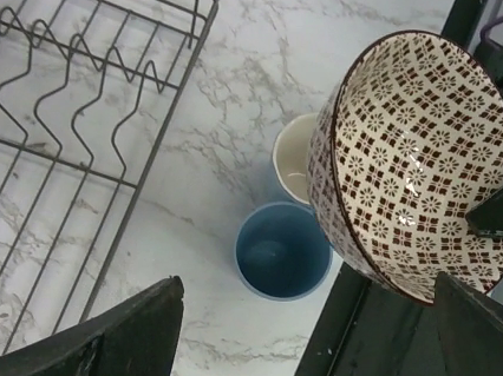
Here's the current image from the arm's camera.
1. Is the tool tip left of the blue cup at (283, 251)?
no
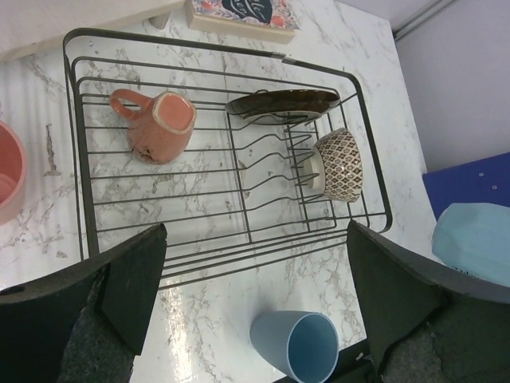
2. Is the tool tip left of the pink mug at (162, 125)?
no
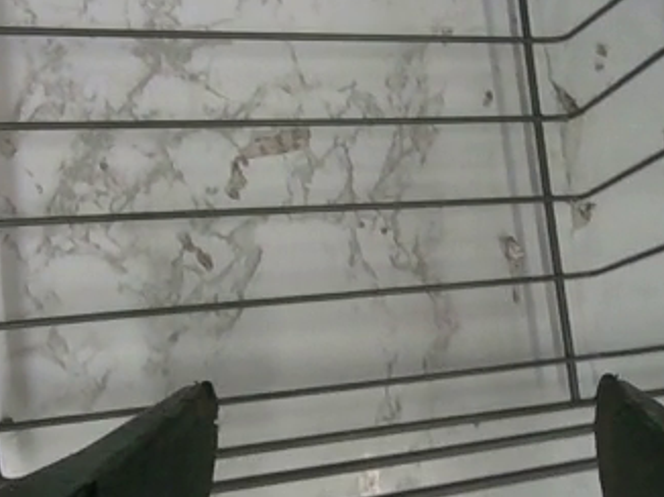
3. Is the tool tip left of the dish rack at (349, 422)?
no
